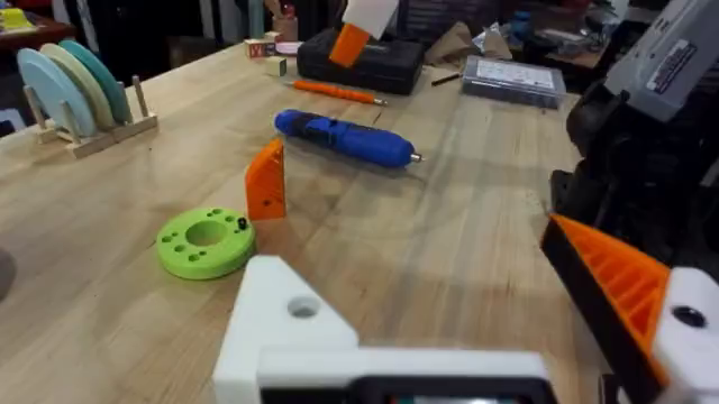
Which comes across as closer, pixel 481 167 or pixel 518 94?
pixel 481 167

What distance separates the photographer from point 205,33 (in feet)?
8.572

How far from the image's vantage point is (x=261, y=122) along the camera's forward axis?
0.641 m

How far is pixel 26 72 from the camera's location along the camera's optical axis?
499mm

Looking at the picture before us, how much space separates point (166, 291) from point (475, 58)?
82.4 centimetres

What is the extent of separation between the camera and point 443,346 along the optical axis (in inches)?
13.15

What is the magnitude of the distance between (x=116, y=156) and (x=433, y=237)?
415 millimetres

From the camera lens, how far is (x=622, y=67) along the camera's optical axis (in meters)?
0.358

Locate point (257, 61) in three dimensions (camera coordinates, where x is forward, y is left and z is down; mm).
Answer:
(889, 214, -315)

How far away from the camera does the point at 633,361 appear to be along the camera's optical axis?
143 millimetres

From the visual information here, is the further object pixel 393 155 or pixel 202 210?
pixel 393 155

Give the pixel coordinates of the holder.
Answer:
[285,326]

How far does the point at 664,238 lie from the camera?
40.5 centimetres

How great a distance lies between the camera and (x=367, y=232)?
1.453 feet

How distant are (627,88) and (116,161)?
562 mm

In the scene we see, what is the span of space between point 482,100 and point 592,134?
0.446 m

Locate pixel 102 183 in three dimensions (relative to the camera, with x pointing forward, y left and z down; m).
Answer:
(0.479, 0.297, -0.027)

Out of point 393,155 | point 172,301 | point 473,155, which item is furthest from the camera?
point 473,155
